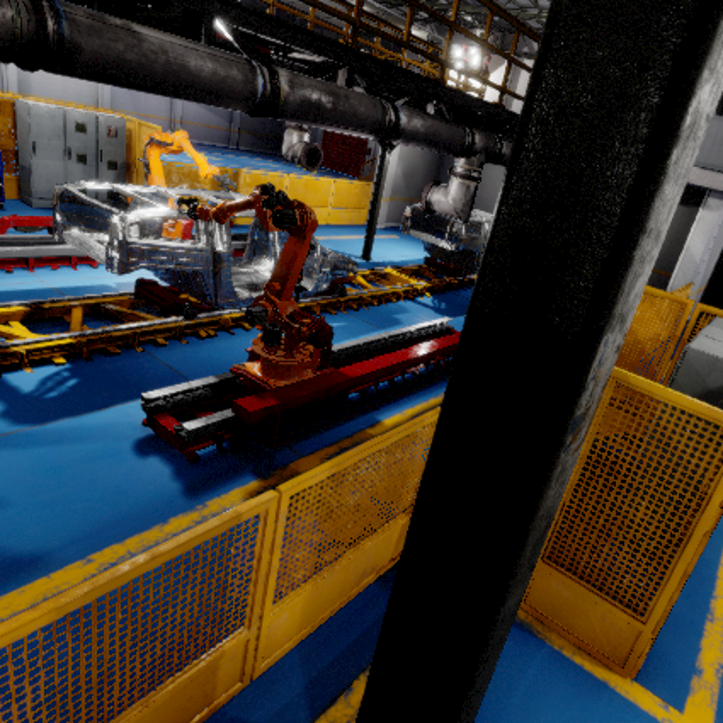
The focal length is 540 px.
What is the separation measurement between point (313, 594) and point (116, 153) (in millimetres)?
13307

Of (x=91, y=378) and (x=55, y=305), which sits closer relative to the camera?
(x=91, y=378)

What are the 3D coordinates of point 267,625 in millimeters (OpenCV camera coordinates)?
(-561, 1640, 3479)

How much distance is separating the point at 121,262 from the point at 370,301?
5.39m

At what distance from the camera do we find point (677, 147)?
134cm

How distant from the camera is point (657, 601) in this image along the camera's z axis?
147 inches

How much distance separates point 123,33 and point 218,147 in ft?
107

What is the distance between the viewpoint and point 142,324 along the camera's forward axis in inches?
305

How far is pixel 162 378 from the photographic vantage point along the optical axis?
7.02m

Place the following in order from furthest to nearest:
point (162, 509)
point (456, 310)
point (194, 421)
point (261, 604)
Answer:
point (456, 310) → point (194, 421) → point (162, 509) → point (261, 604)

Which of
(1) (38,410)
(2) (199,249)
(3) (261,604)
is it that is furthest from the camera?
(2) (199,249)

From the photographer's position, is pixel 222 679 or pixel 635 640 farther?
pixel 635 640

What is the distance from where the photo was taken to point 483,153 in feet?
28.7

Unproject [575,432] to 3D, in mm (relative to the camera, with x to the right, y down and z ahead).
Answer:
(727, 241, 1767)

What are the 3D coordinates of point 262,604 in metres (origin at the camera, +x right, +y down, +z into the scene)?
(-0.57, 1.46, 3.37)

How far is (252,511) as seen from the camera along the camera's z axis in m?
2.89

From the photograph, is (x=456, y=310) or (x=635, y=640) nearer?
(x=635, y=640)

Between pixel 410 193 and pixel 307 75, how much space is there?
51.1 feet

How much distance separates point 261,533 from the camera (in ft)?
10.1

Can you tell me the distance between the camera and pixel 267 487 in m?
5.42

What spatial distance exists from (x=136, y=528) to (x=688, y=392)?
4.99 meters

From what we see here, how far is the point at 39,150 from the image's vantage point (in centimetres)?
1275

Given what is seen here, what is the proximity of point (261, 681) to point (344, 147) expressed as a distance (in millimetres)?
35063
